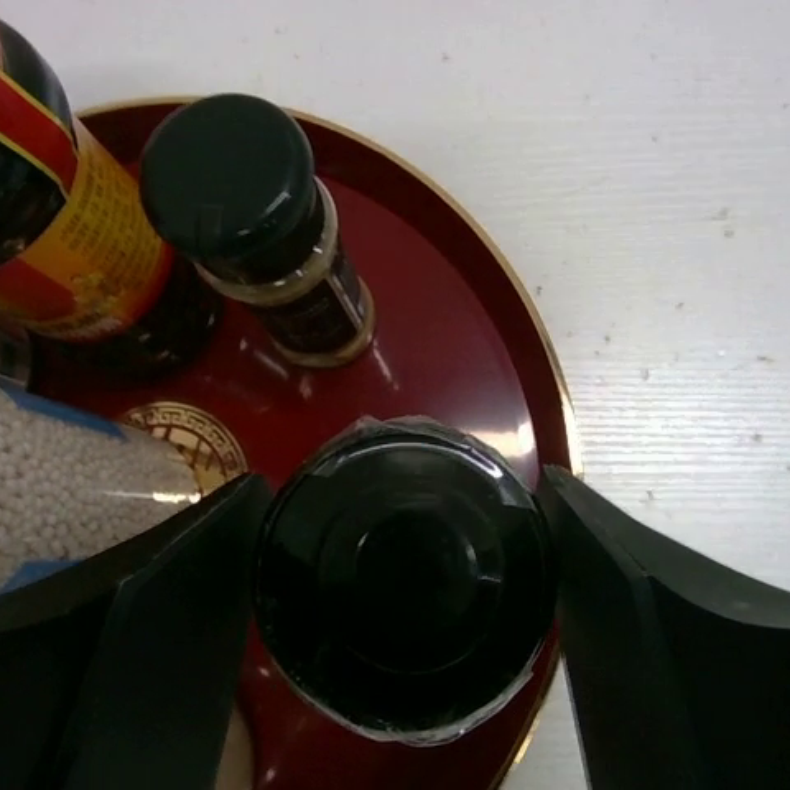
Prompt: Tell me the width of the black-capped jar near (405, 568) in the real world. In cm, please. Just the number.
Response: 5.5

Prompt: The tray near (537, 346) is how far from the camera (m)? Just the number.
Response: 0.218

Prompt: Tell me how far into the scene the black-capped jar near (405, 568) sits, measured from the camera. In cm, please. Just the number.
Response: 11.2

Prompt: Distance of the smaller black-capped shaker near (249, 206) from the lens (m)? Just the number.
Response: 0.143

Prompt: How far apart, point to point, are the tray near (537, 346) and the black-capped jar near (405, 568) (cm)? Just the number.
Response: 12.4

